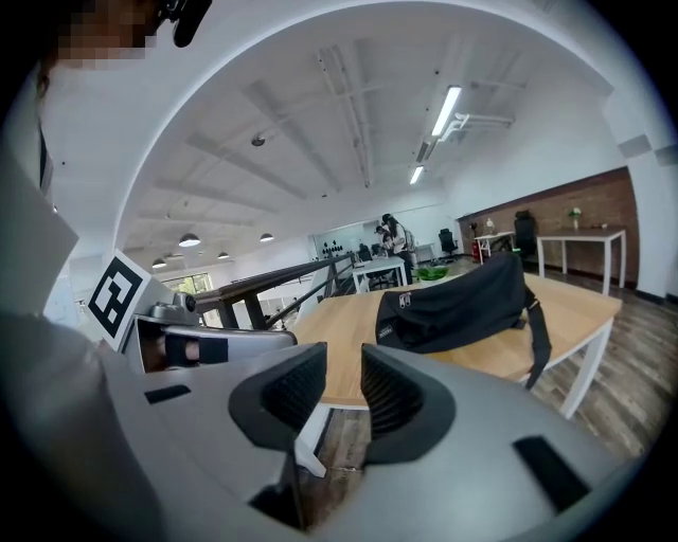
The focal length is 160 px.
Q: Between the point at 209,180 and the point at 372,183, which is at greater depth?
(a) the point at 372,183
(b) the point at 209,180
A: a
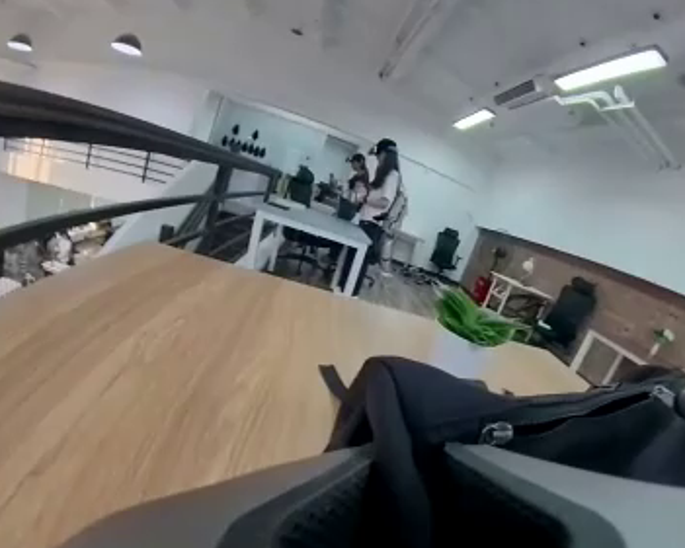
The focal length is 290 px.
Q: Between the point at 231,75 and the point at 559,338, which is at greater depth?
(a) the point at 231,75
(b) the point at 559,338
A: a
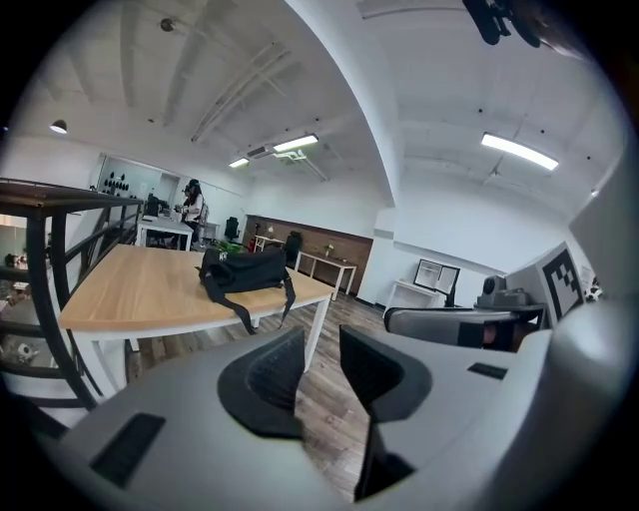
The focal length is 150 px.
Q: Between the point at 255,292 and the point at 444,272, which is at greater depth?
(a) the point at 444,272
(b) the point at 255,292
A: a
